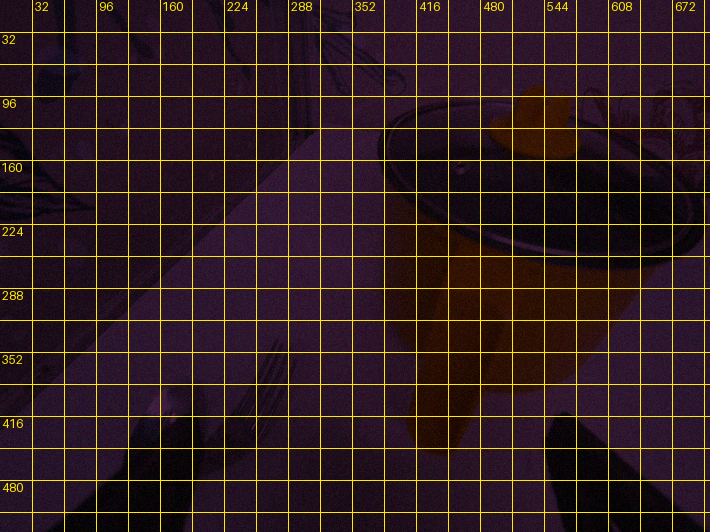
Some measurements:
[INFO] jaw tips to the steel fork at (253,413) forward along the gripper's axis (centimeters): 7.2
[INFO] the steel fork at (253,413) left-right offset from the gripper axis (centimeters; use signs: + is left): 6.8
